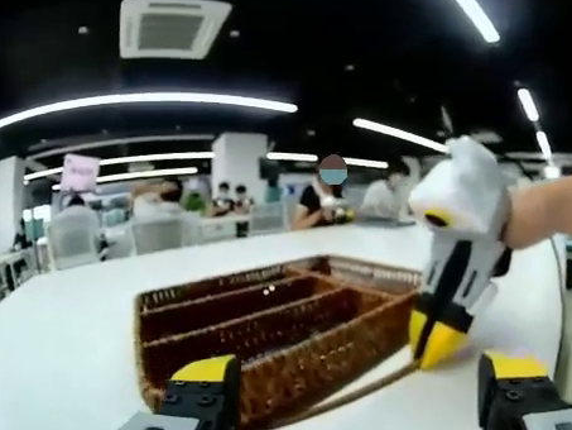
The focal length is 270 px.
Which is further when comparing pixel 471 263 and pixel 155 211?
pixel 155 211

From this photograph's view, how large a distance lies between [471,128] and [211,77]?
13.084ft

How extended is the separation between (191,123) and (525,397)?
469.8 cm

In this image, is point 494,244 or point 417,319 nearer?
point 494,244

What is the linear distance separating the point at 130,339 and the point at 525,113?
195.26 inches

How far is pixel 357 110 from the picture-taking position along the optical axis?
12.820 ft

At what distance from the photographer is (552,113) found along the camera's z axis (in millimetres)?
2423

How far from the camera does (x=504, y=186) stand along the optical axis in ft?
0.55

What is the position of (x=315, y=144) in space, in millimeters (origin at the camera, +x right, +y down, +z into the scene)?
(475, -1240, 4615)

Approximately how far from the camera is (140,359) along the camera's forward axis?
0.530 ft

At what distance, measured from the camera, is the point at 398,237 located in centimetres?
96.0

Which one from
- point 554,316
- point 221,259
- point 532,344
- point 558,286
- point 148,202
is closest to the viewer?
point 532,344

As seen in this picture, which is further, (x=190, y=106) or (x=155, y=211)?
(x=190, y=106)

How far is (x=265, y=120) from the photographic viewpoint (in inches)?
173.02

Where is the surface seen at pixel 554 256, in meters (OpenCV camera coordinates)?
(0.717, 0.090, 0.443)

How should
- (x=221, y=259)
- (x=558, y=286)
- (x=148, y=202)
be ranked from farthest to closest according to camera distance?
(x=148, y=202) > (x=221, y=259) > (x=558, y=286)

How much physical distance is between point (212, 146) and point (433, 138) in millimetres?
3896

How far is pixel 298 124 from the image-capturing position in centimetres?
447.2

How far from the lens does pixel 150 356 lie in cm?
18.9

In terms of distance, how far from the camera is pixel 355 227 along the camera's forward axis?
4.386 feet

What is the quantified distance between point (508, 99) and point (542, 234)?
13.794ft

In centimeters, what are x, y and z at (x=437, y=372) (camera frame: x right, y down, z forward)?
(12.8, 13.9, 17.7)

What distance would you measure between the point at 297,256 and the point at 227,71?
2846mm
